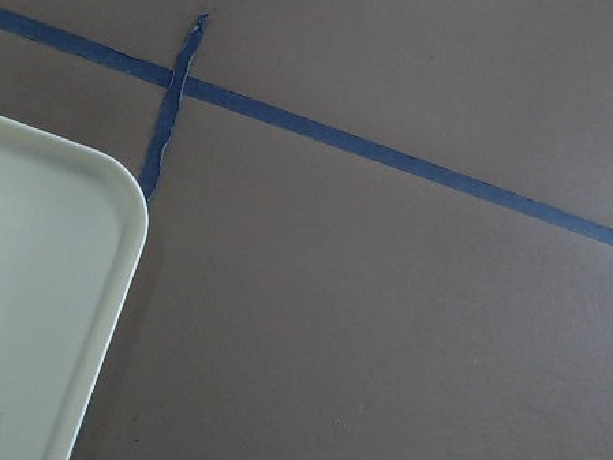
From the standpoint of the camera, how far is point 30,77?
0.964ft

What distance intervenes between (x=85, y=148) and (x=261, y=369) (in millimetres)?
139

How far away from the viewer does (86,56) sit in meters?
0.303

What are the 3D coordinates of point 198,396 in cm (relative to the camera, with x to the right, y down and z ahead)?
(-5.3, 8.2, 31.3)

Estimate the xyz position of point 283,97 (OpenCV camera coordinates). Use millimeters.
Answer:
(-12, -71, 337)

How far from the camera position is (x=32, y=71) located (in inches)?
11.58

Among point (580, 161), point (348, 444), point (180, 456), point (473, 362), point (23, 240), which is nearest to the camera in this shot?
point (23, 240)

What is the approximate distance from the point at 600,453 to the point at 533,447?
4.9 cm

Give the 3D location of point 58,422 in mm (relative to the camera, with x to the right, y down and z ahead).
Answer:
(-112, 87, 286)

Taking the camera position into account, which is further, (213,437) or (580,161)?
(580,161)

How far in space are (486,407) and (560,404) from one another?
0.168ft

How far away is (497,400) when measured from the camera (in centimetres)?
37.0

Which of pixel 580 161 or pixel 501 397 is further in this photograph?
pixel 580 161

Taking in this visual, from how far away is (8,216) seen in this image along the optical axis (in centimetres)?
28.5

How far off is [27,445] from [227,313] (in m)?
0.107

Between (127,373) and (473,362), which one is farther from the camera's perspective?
(473,362)

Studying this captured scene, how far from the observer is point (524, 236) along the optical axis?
1.258ft

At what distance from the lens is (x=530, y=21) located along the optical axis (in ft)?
1.293

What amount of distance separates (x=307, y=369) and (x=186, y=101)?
15.1cm

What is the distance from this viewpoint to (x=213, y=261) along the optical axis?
0.319 metres

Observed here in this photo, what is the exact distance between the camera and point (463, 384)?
36.3 centimetres

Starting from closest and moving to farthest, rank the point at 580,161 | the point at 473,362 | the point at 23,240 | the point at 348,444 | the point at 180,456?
the point at 23,240, the point at 180,456, the point at 348,444, the point at 473,362, the point at 580,161

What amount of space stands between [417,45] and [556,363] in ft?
0.673
